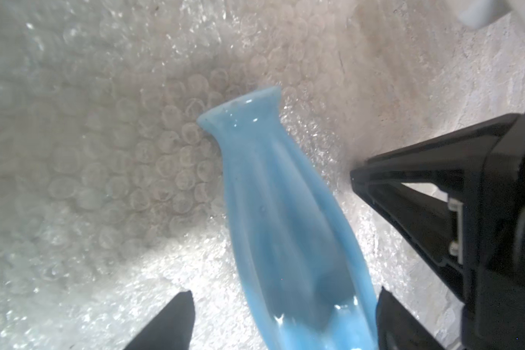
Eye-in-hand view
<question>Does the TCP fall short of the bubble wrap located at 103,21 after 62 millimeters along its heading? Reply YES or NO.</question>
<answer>NO</answer>
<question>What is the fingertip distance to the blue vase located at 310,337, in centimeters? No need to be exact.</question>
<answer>3 centimeters</answer>
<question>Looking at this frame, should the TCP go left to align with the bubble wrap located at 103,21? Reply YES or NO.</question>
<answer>YES</answer>
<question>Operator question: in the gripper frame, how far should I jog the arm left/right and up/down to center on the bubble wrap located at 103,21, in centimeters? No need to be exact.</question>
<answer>left: 7 centimeters / up: 8 centimeters</answer>
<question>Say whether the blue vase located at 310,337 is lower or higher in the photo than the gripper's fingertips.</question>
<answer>lower</answer>
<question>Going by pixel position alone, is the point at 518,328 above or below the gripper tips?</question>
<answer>below</answer>
